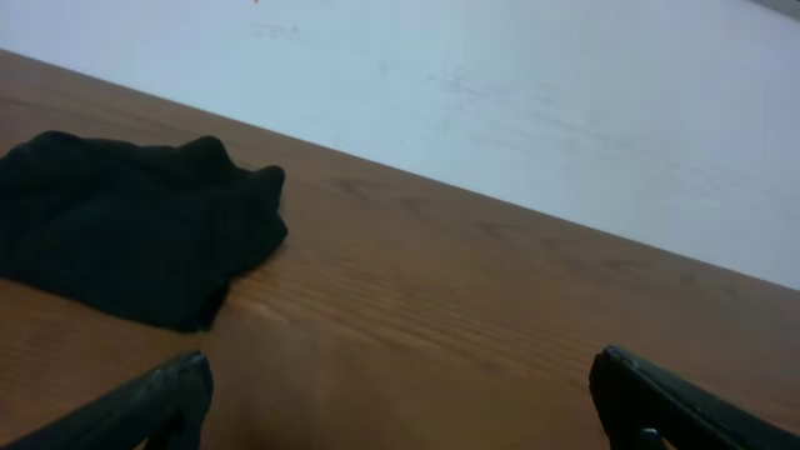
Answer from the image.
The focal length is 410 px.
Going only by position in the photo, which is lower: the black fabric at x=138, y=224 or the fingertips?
The fingertips
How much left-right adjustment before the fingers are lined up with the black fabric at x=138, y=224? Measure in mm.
186 mm left
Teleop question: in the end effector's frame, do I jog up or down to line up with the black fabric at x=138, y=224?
Down
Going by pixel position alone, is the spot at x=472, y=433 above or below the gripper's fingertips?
Below
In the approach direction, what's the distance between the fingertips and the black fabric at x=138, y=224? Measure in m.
About 0.183 m
